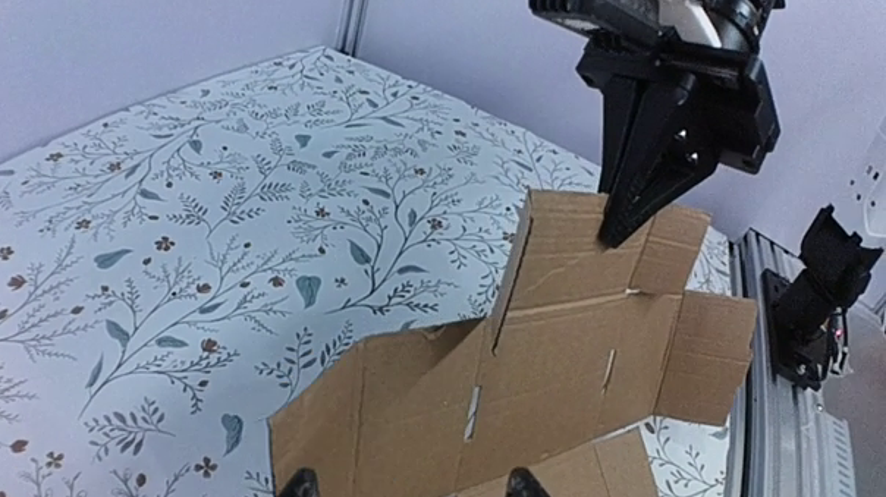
Right or left: which direction should I push the floral cloth @ <160, 271> to close its gap with the photo's centre line?
Options: right | left
Answer: right
Should a centred tool travel away from or towards the right side of the frame to grab the floral cloth @ <160, 271>?
Options: towards | away from
Answer: away from
